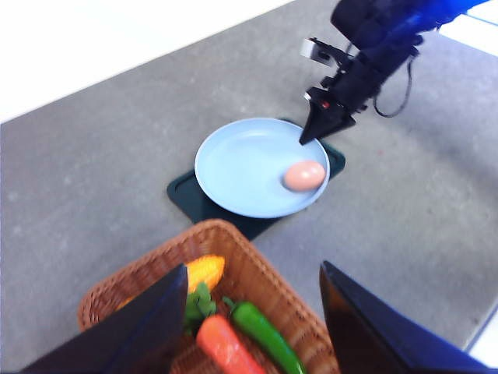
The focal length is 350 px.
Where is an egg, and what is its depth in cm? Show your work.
Pixel: (305, 175)
Opposite edges: (283, 180), (324, 171)
Apparent size = sqrt((324 - 283)^2 + (180 - 171)^2) = 42 px
Physical size ≈ 6.5 cm
Distance = focal length * physical size / apparent size = 350 * 6.5 / 42 = 54.2 cm
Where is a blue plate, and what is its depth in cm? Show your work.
Pixel: (244, 159)
Opposite edges: (194, 168), (329, 168)
Apparent size = 329 - 194 = 135 px
Physical size ≈ 21.4 cm
Distance = focal length * physical size / apparent size = 350 * 21.4 / 135 = 55.5 cm
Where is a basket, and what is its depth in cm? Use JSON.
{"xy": [251, 280], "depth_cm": 42.4}
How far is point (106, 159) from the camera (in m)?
0.615
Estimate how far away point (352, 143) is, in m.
0.640
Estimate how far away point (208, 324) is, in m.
0.378
